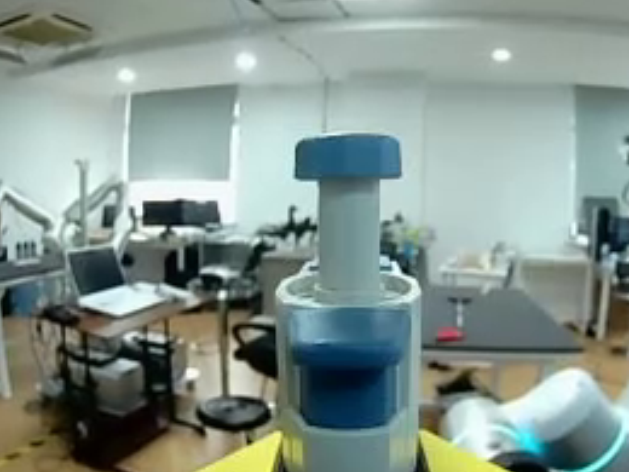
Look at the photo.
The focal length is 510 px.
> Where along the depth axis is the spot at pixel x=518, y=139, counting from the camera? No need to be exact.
4.9 metres
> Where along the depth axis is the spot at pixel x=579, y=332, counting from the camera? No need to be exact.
4.5 metres
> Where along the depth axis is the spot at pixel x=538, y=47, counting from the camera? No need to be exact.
3.7 metres
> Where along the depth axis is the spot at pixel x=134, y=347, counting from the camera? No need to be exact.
3.0 metres
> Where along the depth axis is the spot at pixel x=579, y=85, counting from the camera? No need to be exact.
4.7 metres
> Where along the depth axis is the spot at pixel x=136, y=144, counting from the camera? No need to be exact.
6.0 metres
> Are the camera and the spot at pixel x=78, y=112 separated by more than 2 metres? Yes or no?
yes
